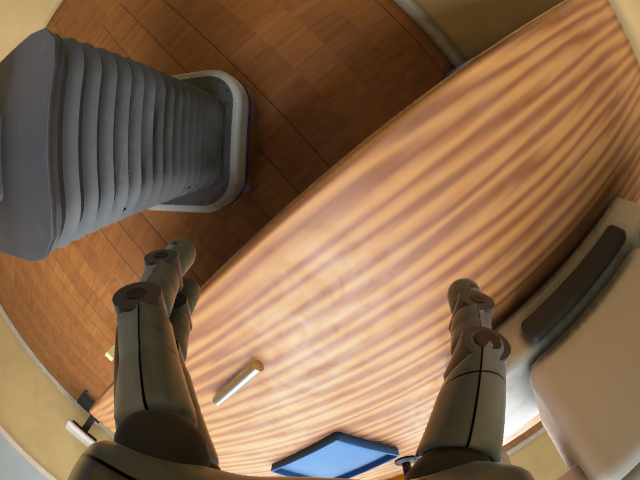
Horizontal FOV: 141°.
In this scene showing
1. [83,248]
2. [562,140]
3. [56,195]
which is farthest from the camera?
[83,248]

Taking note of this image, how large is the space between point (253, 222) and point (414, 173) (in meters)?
0.89

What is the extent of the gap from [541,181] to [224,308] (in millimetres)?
448

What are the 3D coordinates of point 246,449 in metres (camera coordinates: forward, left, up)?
(0.445, 0.169, -0.482)

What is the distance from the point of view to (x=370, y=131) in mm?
935

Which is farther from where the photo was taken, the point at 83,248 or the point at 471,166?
the point at 83,248

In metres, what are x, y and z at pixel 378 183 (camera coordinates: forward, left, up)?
(0.258, -0.060, 0.058)

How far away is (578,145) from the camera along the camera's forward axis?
22.4 centimetres

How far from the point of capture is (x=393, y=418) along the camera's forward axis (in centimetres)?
38.6

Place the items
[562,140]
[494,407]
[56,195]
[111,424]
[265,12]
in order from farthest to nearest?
[265,12]
[111,424]
[562,140]
[56,195]
[494,407]

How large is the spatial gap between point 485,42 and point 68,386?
15.336 feet

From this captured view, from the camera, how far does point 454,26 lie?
2.107 feet

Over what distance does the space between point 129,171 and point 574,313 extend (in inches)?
27.51

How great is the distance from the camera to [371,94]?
88.6 cm

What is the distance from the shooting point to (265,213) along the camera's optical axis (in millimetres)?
1050

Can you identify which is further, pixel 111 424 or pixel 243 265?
pixel 111 424

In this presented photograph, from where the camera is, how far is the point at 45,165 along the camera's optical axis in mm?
160

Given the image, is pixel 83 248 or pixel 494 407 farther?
pixel 83 248

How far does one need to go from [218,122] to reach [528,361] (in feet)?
2.89

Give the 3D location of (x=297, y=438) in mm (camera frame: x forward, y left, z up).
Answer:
(414, 45, -397)

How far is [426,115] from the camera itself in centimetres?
23.3

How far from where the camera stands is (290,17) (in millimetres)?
779

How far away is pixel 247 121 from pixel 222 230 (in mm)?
496
